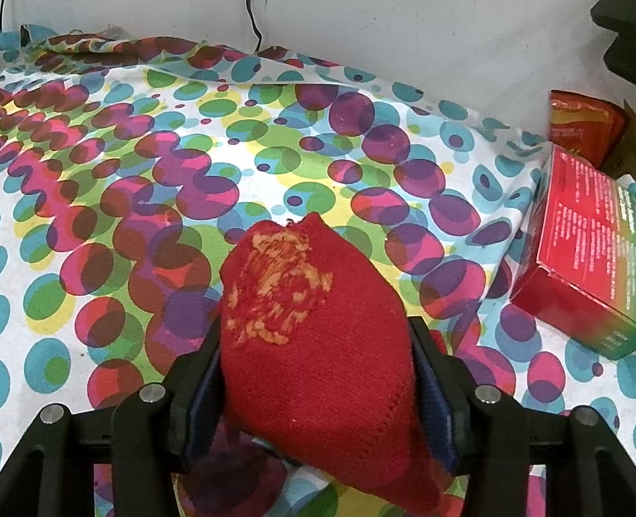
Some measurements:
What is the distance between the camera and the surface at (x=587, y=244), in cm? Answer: About 13.2 centimetres
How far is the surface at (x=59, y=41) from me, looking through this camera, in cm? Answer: About 25.5 centimetres
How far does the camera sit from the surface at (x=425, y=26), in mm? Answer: About 211 millimetres
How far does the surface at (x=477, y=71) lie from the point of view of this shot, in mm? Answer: About 225 millimetres
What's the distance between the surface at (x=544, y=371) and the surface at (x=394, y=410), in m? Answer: About 0.092 metres
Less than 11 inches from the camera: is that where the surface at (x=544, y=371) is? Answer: Yep
